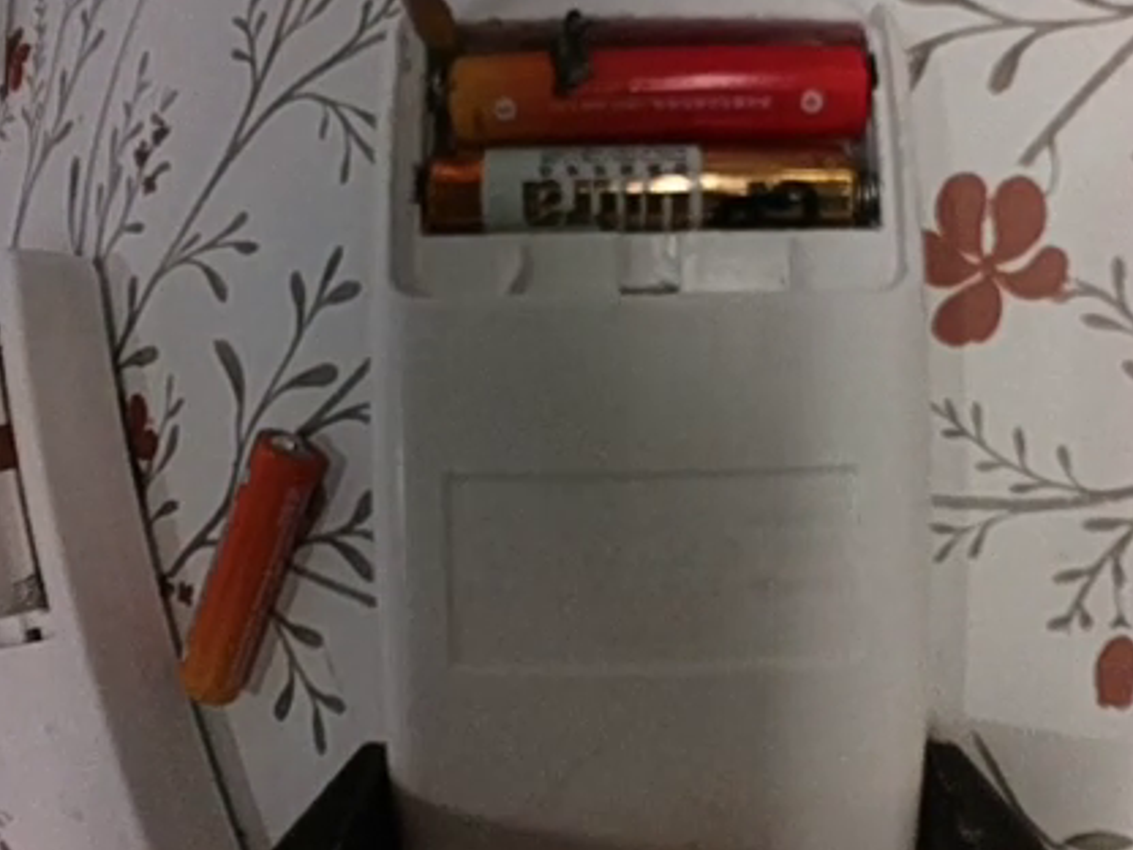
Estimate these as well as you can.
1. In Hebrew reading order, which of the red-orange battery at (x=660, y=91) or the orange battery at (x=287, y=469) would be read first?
the red-orange battery
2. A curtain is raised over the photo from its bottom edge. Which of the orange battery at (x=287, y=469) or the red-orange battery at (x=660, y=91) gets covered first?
the orange battery
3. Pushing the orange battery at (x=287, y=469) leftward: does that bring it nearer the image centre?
no
